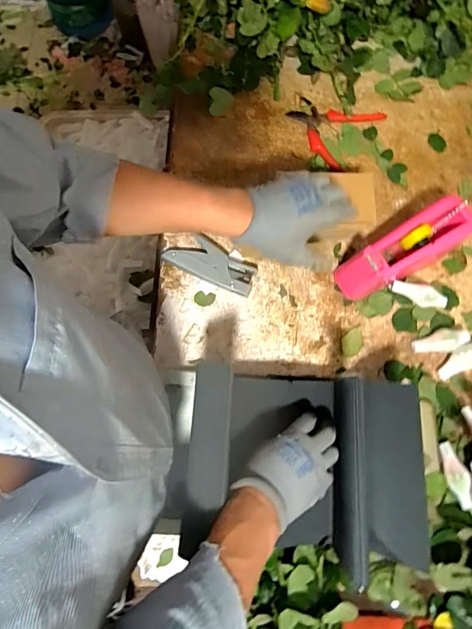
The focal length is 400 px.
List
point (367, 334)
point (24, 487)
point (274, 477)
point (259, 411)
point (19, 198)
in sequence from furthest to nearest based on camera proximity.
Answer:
1. point (367, 334)
2. point (259, 411)
3. point (274, 477)
4. point (19, 198)
5. point (24, 487)

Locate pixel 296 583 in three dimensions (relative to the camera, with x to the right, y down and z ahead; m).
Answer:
(0.077, 0.338, 0.549)

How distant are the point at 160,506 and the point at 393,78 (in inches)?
32.00

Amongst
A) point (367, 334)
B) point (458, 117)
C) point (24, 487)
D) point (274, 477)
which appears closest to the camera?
point (24, 487)

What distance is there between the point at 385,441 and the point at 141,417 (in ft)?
1.256

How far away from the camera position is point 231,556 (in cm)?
39.0

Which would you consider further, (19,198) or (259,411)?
(259,411)

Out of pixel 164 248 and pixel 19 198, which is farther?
pixel 164 248

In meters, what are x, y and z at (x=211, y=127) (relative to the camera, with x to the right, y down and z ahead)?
(-0.045, -0.341, 0.704)

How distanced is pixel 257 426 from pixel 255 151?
473mm

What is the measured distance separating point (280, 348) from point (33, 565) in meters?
0.465

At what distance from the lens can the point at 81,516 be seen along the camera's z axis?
0.288m

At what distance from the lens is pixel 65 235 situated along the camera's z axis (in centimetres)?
41.4

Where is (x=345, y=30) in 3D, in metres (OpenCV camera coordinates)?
(0.202, -0.532, 0.709)

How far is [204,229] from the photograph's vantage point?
1.437 feet

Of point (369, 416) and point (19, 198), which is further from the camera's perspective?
point (369, 416)

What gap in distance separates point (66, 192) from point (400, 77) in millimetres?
690

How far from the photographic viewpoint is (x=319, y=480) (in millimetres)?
501

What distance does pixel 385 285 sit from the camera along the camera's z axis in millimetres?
670

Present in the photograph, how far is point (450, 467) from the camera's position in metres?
0.598

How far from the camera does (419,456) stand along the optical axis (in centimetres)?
57.4

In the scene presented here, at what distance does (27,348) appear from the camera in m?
0.239

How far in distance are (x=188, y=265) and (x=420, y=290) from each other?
378 millimetres
